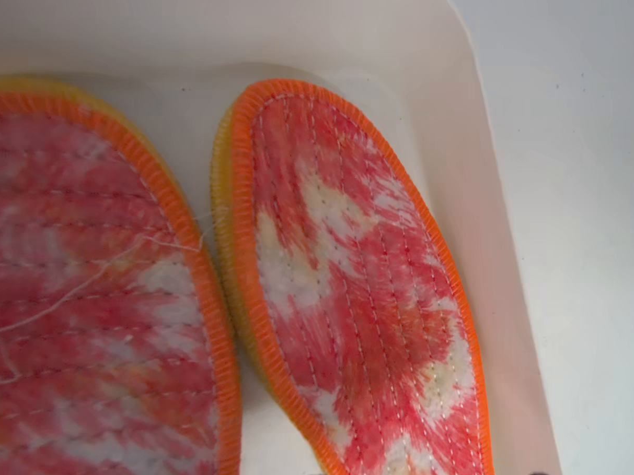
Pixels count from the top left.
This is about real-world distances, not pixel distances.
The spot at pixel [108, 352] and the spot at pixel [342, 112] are 4in apart.
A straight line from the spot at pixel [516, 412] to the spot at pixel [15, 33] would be 8in long.
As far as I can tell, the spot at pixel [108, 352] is 4in from the camera.
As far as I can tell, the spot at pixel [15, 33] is 5in from the camera.
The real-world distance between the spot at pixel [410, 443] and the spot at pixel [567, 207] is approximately 6in.
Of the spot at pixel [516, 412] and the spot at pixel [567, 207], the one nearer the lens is the spot at pixel [516, 412].
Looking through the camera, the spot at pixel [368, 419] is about 4in away.
